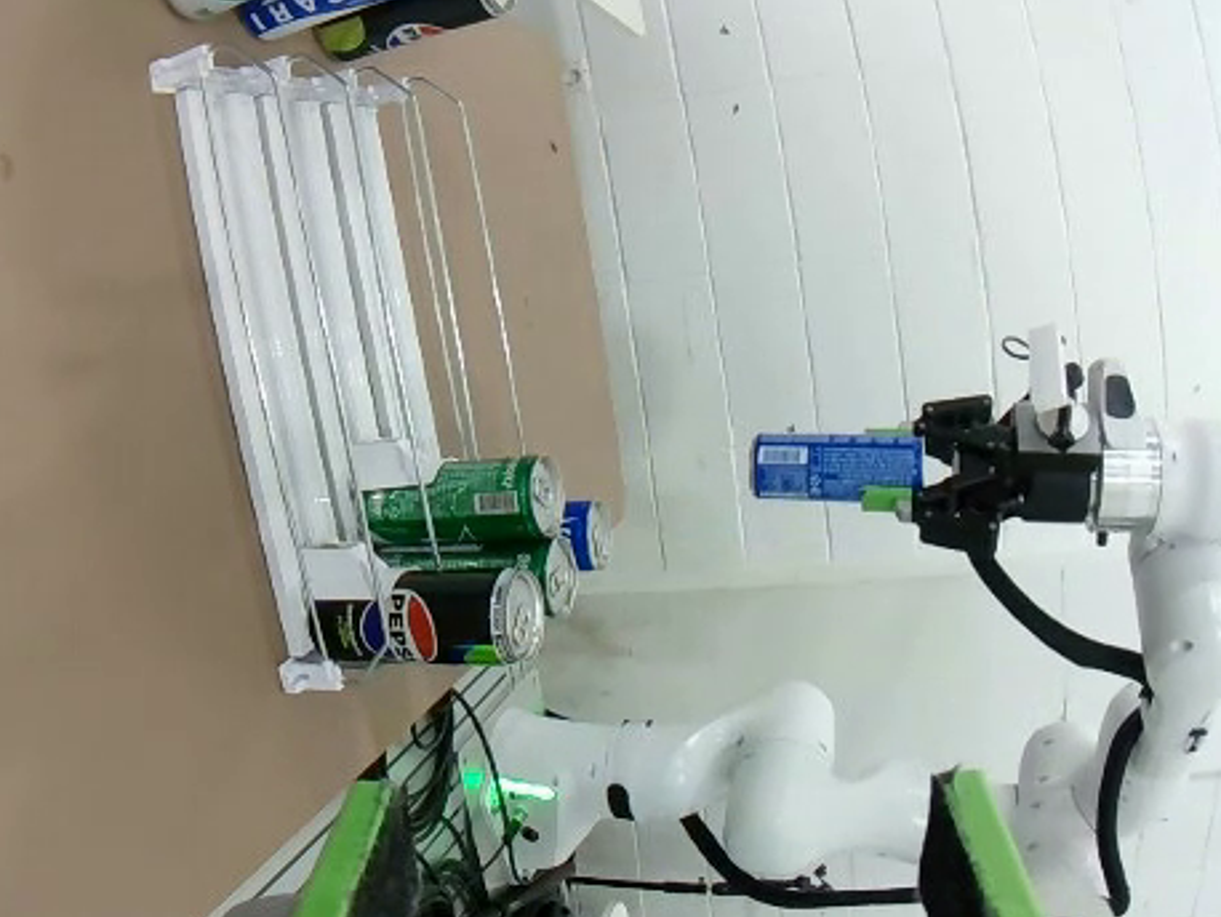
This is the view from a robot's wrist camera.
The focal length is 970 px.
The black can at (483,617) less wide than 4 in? Yep
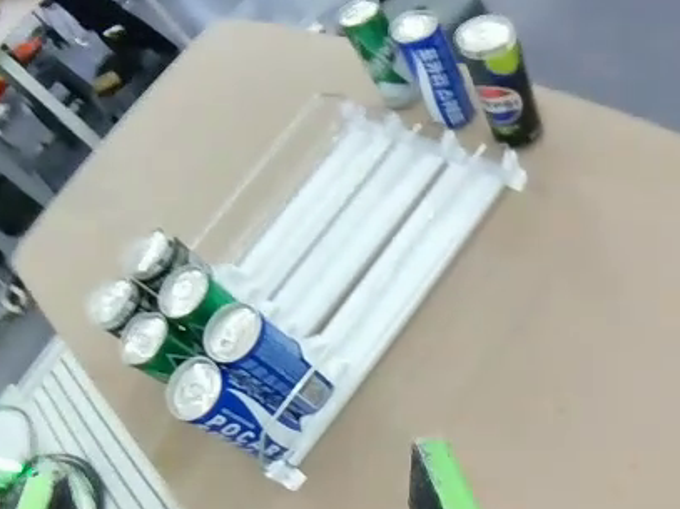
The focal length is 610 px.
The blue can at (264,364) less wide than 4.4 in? Yep
